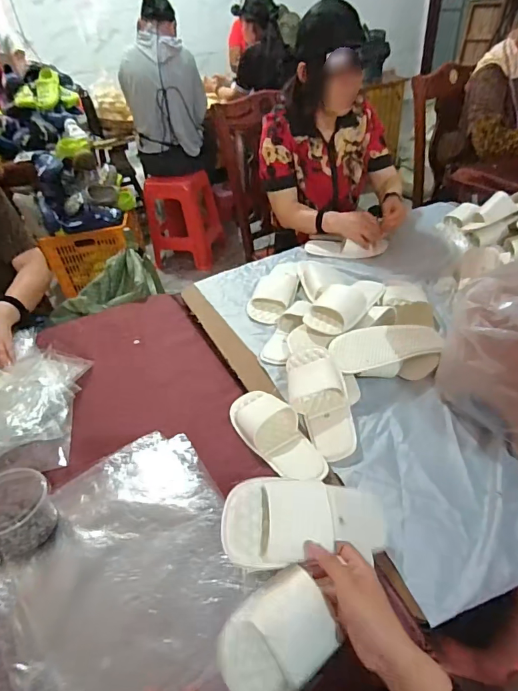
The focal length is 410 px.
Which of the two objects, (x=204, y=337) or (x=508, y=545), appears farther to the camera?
(x=204, y=337)

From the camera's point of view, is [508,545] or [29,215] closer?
[508,545]

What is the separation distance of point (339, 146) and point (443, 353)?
0.792 meters

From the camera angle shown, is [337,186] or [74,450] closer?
[74,450]

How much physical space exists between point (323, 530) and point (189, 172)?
2.083 m

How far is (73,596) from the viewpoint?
1.732ft

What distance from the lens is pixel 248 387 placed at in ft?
2.700

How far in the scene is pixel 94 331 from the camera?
1.020 m

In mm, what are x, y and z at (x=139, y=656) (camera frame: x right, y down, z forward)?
(-147, 383, 472)

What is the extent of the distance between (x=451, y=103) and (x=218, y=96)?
1.416m

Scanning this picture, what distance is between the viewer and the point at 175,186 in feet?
7.364

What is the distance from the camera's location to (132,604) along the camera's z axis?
0.517 metres

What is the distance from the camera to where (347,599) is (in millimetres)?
374

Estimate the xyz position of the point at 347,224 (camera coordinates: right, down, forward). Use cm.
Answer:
(23.4, -31.1, 113.2)

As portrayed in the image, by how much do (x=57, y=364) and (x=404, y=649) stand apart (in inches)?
31.50

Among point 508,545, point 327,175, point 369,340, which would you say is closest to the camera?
point 508,545

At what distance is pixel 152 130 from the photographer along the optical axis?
2121mm

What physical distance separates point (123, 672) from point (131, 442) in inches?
13.69

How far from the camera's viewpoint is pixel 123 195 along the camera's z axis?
86.46 inches

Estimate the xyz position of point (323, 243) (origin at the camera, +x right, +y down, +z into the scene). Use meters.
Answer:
(0.176, -0.270, 1.172)

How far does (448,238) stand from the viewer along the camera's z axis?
1104 mm

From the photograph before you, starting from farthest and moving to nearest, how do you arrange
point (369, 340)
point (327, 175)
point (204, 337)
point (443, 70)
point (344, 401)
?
point (443, 70) > point (327, 175) > point (204, 337) > point (369, 340) > point (344, 401)

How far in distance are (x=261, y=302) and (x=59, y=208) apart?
1488mm
